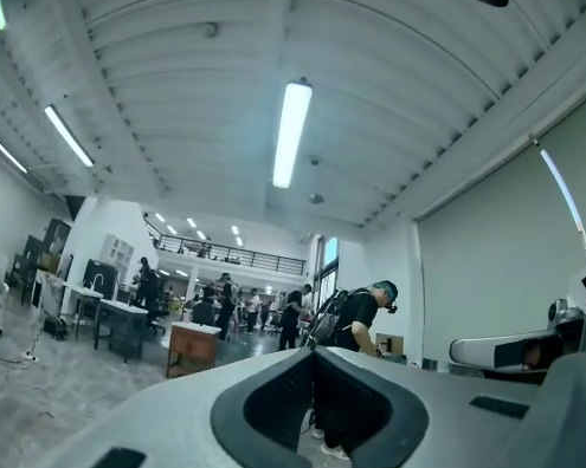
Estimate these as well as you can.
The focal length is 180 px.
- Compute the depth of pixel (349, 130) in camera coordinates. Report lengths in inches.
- 64.8 inches
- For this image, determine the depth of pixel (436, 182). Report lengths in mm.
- 1640 millimetres
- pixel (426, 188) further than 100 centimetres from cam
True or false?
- True
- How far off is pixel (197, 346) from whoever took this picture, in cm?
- 187.1 centimetres
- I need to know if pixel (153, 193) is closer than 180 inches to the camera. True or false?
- True
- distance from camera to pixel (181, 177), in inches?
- 103.2 inches
